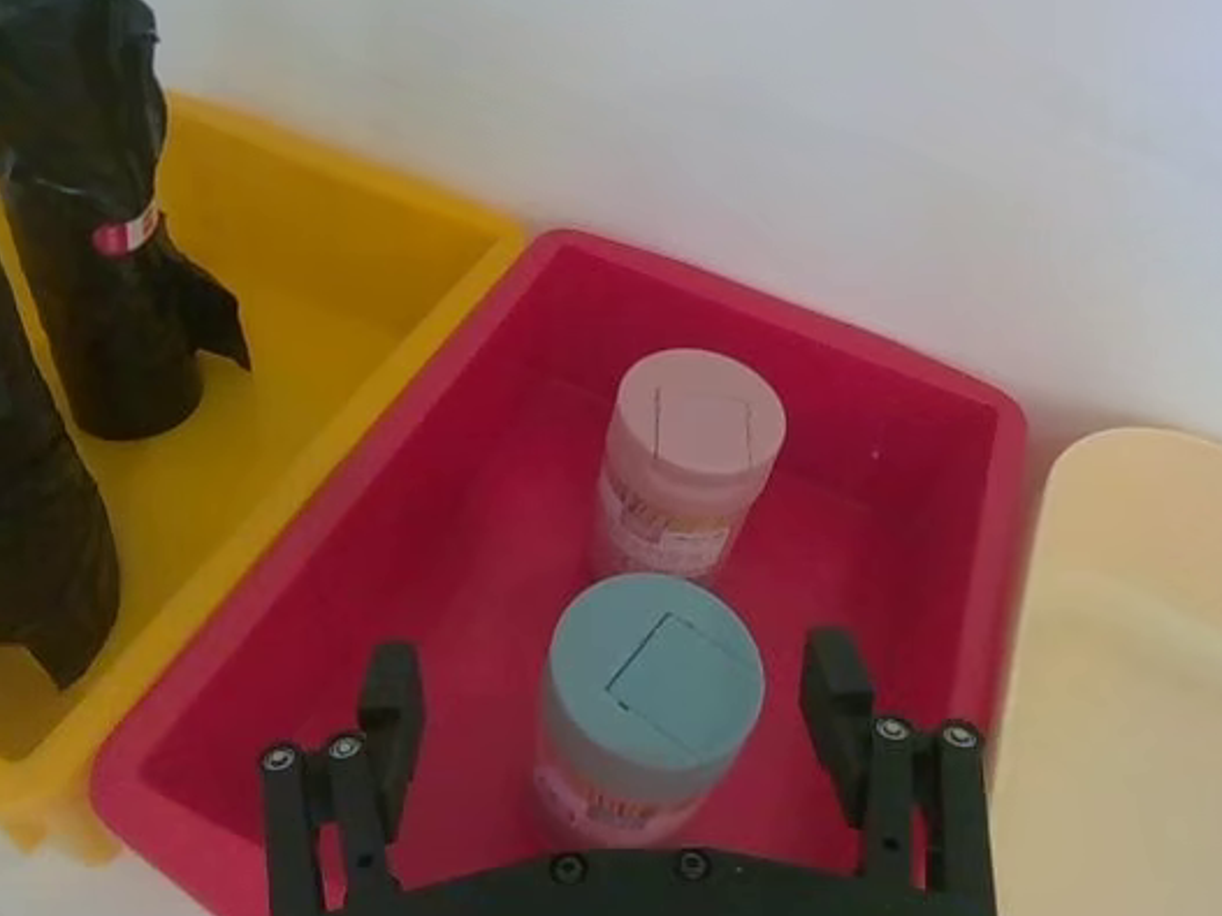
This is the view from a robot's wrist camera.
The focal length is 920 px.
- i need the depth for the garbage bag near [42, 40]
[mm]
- 220 millimetres
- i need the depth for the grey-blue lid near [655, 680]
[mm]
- 203 millimetres
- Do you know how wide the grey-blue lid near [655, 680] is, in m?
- 0.047 metres
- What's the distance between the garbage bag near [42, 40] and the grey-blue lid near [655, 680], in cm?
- 21.2 centimetres
